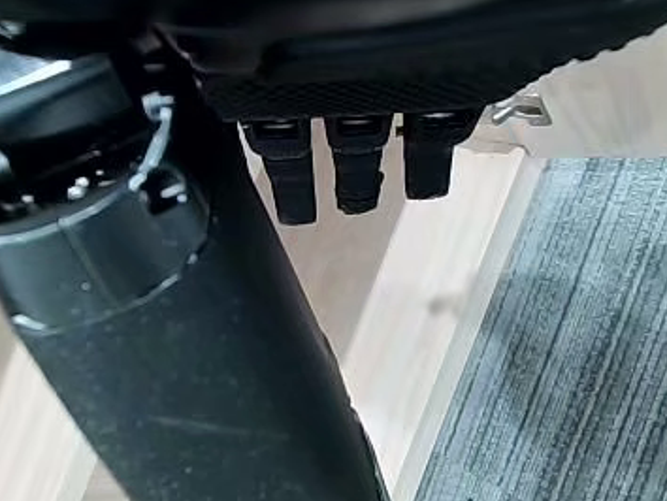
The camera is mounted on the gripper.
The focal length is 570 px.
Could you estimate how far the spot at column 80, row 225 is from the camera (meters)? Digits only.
0.062
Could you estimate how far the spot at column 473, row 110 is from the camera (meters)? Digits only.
0.093
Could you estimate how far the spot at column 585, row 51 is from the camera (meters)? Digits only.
0.068
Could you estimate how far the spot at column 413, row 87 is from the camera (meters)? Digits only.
0.073
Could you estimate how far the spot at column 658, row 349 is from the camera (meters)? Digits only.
0.582
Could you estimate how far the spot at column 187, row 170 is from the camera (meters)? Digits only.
0.068
